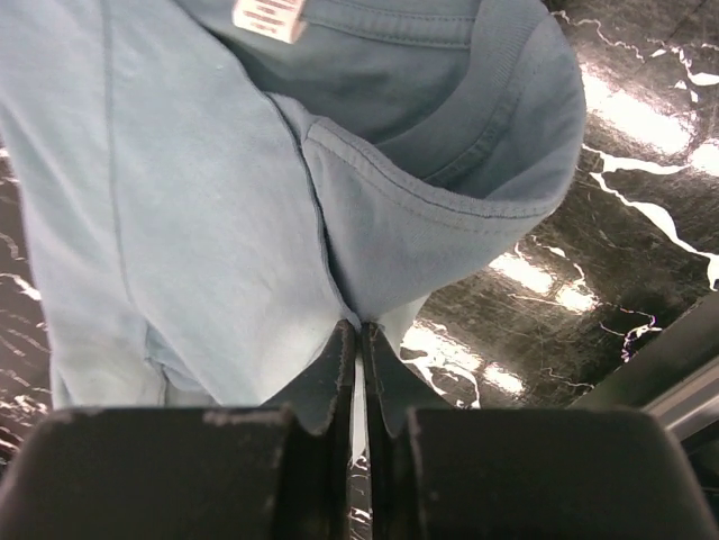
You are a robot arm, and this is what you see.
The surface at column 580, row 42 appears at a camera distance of 15.3 cm.
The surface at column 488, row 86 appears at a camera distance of 15.9 cm.
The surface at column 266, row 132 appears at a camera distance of 19.1 cm.
